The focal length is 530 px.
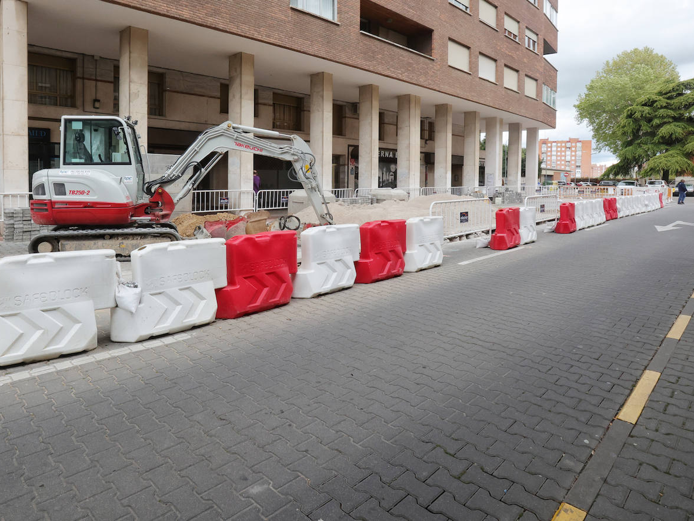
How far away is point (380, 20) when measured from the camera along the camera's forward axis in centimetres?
2678

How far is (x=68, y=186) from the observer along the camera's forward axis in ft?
35.2

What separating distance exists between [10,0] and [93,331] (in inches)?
524

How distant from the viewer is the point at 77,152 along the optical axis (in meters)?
11.4

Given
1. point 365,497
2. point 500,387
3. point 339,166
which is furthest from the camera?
point 339,166

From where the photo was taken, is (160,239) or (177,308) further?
(160,239)

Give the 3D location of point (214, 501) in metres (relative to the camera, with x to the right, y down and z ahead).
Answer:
(-0.72, 1.31, 2.88)

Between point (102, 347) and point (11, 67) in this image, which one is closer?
point (102, 347)

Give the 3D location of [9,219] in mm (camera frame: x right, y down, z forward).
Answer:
(-8824, -1078, 13995)

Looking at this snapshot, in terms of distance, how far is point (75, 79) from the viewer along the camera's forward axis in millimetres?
20433

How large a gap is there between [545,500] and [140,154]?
1164cm

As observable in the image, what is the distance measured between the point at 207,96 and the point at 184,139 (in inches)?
91.7

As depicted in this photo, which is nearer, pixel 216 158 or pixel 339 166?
pixel 216 158

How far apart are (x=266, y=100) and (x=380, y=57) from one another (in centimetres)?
644

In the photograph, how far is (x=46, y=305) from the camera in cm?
522

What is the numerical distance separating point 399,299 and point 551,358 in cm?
301

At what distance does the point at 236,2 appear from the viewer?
57.0 ft

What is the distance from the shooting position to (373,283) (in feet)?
30.0

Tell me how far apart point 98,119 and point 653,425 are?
11520 millimetres

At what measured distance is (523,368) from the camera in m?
4.89

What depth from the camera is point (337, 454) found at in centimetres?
337

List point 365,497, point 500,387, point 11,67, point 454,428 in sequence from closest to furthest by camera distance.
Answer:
point 365,497, point 454,428, point 500,387, point 11,67

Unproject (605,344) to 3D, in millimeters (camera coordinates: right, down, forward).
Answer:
(2772, 900, 5609)
